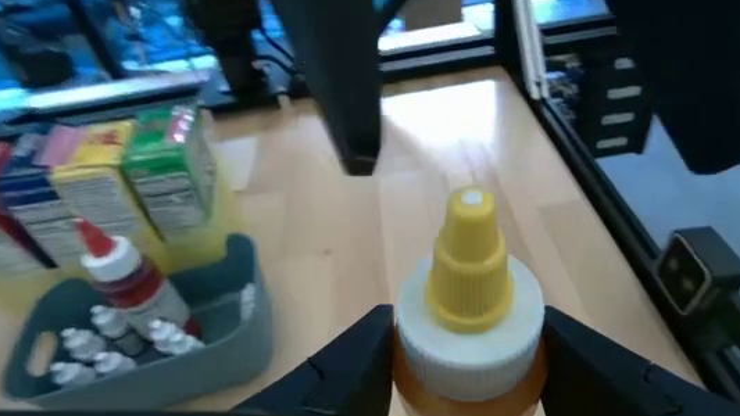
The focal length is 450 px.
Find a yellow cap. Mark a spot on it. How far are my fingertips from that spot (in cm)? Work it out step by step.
Where the fingertips would meet: pixel (462, 325), depth ≈ 11.0 cm
Yellow cap: pixel (469, 278), depth ≈ 7.3 cm
Forward = object depth − fingertip depth = 7.3 − 11.0 = -3.7 cm
Right of the fingertips ≈ -0.2 cm
Down from the fingertips ≈ -1.4 cm
Distance = √(forward² + right² + down²) = √((-3.7)² + (-0.2)² + (-1.4)²) = 4.0 cm
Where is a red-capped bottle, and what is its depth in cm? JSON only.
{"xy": [136, 289], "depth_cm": 28.8}
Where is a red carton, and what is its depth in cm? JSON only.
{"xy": [7, 255], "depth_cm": 32.3}
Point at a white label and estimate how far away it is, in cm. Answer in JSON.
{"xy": [164, 305], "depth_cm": 30.7}
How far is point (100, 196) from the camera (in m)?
0.303
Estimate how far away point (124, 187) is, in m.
0.305
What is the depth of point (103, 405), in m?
0.268
